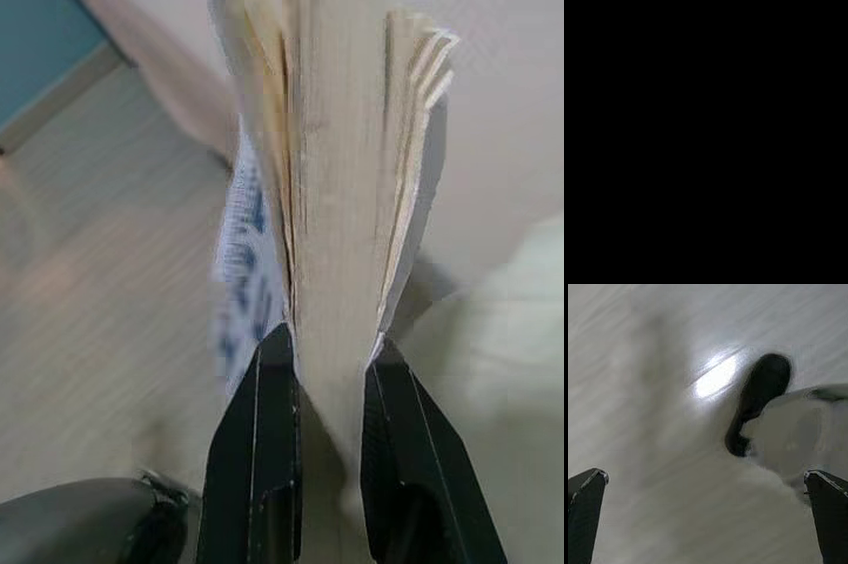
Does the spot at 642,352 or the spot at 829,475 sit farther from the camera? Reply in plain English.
Ranking the spot at 642,352 and the spot at 829,475 by depth, the farther comes out as the spot at 642,352.
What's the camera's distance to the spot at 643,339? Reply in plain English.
The range from the camera to the spot at 643,339 is 0.615m.
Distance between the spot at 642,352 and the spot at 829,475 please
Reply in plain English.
The segment joining the spot at 642,352 and the spot at 829,475 has a length of 0.554m.
